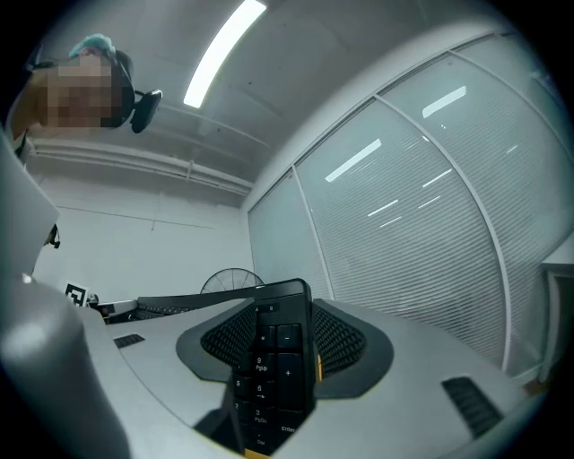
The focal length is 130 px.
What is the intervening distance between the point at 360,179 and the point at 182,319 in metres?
0.830

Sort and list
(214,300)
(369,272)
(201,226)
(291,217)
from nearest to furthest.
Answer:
(214,300) → (369,272) → (291,217) → (201,226)

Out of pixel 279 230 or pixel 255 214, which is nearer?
pixel 279 230

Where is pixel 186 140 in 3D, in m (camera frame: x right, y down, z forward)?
(-1.323, -1.153, 1.331)

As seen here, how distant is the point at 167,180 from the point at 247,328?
194.0 centimetres

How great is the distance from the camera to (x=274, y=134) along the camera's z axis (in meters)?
1.232

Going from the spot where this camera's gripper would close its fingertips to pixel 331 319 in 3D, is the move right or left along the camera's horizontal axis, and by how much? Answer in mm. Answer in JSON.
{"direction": "right", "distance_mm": 35}

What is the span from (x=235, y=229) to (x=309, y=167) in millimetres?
1124

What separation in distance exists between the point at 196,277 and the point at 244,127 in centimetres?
187.1

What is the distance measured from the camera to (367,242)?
25.54 inches

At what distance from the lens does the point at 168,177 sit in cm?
127.1

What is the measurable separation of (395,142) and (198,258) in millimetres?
1783

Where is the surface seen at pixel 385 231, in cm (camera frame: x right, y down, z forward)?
(48.0, 1.5, 58.5)

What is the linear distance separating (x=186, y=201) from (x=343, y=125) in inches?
66.35

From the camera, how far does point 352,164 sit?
697mm

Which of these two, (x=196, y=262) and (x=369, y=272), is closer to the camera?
(x=369, y=272)

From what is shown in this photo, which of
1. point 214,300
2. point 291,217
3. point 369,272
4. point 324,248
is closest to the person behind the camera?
point 214,300

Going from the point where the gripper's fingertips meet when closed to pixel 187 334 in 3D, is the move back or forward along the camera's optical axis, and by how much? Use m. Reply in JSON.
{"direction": "back", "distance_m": 0.059}

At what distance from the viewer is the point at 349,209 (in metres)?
0.720

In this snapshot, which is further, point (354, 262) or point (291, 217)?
point (291, 217)

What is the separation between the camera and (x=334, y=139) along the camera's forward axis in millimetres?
757

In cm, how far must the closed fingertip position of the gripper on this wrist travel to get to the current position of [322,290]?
84.1

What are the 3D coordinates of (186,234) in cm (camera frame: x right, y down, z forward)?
(-105.6, 6.0, 123.1)

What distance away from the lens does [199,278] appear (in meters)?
1.152

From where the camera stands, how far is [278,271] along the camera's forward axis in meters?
1.144

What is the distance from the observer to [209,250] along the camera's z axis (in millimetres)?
1314

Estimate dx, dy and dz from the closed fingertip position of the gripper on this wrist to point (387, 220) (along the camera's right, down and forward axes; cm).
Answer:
(49.6, -9.1, 46.8)
